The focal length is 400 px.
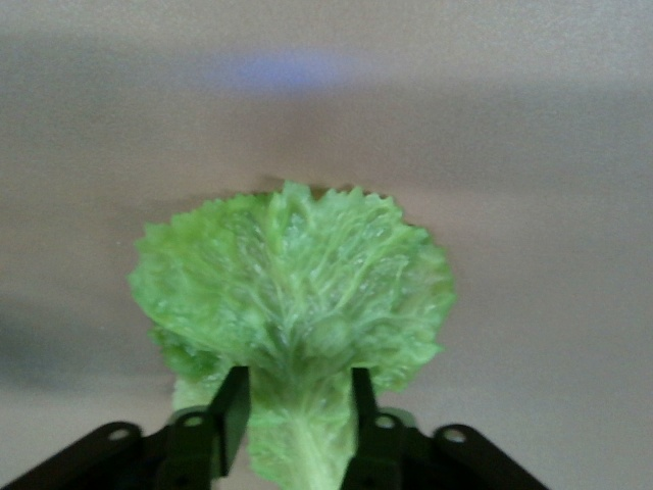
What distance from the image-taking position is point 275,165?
0.425 ft

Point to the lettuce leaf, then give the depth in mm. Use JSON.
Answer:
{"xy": [291, 296], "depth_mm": 135}

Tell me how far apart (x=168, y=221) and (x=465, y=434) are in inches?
4.53

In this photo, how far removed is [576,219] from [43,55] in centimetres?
18.0

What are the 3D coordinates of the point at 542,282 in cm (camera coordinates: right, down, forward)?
(8.4, 1.4, 15.4)

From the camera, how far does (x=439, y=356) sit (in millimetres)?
171

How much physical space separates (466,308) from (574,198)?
5.6 cm

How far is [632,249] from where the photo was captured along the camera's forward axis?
0.148 m

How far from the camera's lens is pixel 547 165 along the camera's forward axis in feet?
0.432

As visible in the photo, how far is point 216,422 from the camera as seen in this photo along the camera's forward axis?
0.121 metres

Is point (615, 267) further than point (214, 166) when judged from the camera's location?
Yes

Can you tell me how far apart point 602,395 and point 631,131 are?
127 mm

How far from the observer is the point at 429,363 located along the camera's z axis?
0.567 ft

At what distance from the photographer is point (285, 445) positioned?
153 millimetres

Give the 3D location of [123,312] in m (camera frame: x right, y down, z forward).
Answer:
(-0.082, 0.026, 0.157)

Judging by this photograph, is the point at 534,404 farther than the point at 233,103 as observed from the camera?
Yes

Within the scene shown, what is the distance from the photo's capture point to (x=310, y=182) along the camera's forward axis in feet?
0.434
